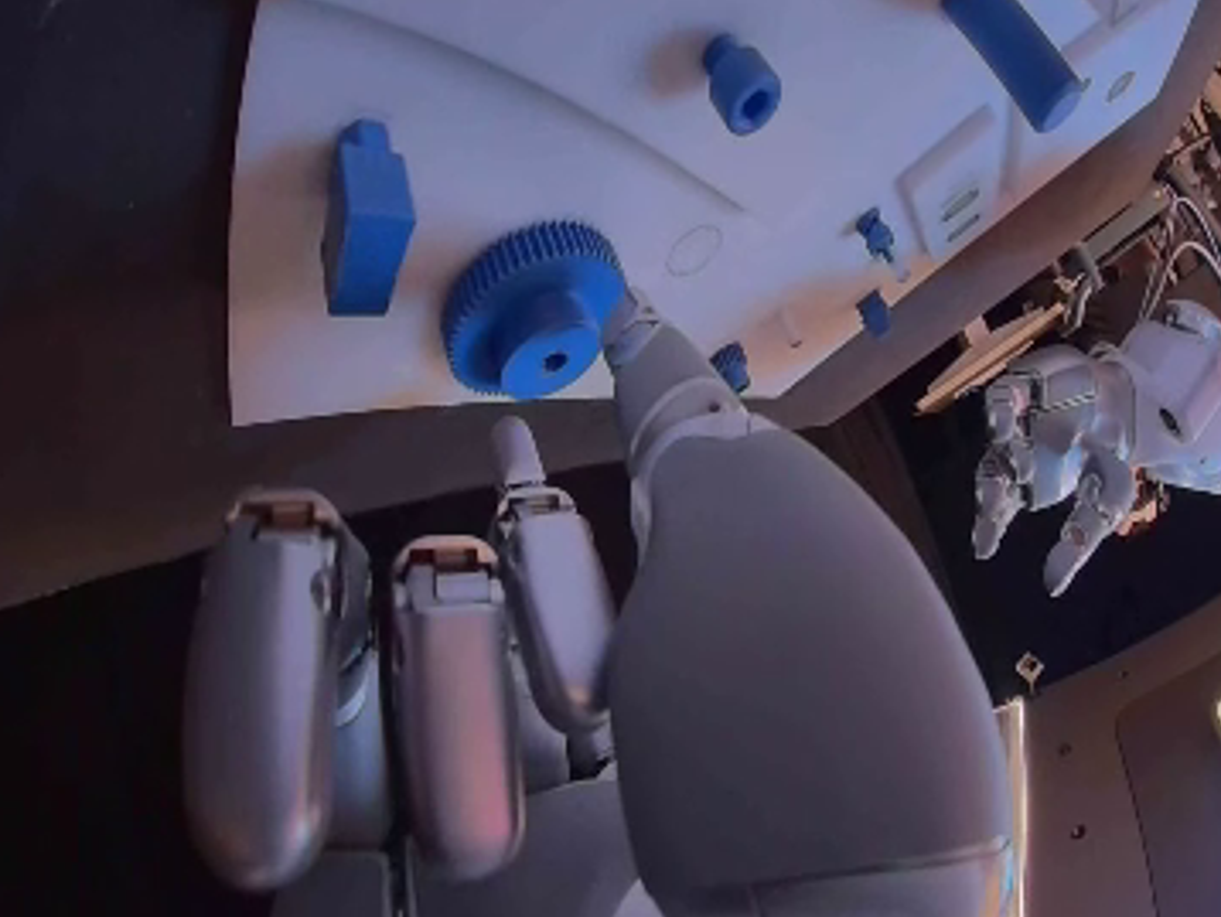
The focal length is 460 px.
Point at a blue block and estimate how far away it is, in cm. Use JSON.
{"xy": [366, 213], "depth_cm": 6.2}
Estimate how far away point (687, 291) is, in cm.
18.2
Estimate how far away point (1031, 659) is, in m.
1.831
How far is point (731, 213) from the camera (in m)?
0.147
